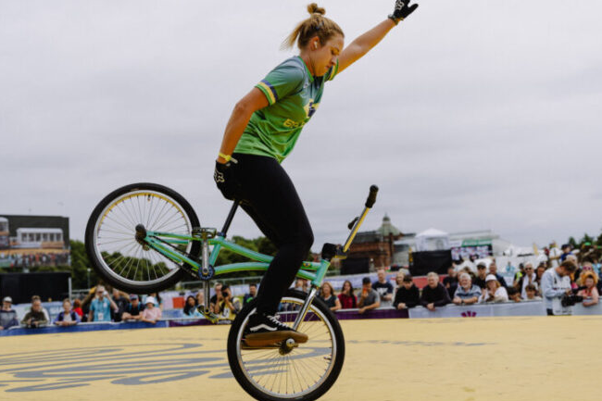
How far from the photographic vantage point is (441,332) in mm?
8609

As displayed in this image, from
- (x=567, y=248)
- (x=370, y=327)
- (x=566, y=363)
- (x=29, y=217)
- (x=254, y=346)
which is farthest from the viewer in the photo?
(x=29, y=217)

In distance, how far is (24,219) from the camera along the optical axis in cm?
6520

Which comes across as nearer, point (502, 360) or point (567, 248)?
point (502, 360)

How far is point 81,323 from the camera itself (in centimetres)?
1517

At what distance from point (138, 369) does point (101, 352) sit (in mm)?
2175

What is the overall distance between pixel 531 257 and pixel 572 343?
24072 mm

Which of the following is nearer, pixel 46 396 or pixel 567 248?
pixel 46 396

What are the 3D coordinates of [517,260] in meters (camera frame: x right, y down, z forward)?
(10.27, 2.86, 30.85)

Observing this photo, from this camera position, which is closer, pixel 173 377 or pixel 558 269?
pixel 173 377

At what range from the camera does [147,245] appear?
4348 millimetres

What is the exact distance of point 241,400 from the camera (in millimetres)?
4088

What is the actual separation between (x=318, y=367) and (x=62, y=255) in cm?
6642

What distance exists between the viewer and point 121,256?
4.60 metres

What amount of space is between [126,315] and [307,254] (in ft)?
41.7

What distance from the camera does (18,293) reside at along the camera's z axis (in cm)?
3121

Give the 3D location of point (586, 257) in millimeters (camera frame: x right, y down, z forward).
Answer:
(9504, 1911, 21624)

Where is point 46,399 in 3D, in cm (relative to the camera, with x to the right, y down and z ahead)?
(-167, 131, 422)

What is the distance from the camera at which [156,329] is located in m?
13.3

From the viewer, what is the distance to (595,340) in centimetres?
647

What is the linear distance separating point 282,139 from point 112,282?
1571mm

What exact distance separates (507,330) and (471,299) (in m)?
5.17

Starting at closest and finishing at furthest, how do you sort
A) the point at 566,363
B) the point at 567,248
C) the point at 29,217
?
the point at 566,363, the point at 567,248, the point at 29,217
